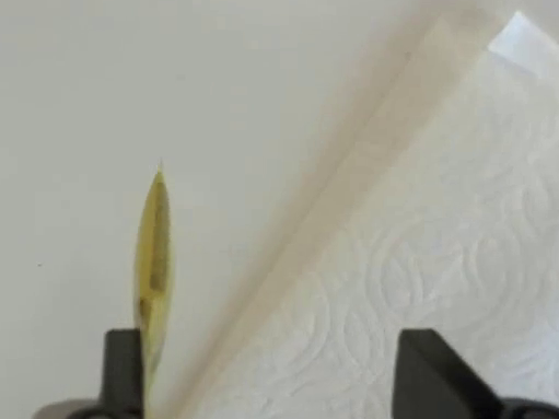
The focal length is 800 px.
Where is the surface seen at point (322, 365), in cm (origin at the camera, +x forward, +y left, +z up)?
(33.9, -1.7, -6.5)

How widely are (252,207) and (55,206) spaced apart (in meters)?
0.080

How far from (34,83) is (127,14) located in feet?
0.148

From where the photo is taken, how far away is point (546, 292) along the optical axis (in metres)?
0.338

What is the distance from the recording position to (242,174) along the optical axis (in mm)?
325

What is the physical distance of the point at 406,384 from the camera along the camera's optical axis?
16.9 cm

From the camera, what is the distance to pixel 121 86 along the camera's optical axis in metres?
0.314

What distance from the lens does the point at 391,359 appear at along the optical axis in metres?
0.340

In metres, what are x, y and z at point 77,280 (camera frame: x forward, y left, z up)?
(0.328, 0.085, -0.030)

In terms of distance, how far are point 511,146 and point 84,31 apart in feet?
0.551

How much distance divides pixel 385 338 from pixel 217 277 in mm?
73

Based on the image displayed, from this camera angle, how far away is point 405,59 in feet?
1.054

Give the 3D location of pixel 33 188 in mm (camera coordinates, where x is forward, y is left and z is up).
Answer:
(318, 100, 9)

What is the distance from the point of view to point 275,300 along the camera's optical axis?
1.100 feet

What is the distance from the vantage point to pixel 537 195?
1.087ft

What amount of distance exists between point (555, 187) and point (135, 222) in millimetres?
162

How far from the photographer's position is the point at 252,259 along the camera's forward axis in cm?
33.2

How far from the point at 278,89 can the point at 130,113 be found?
2.28 inches
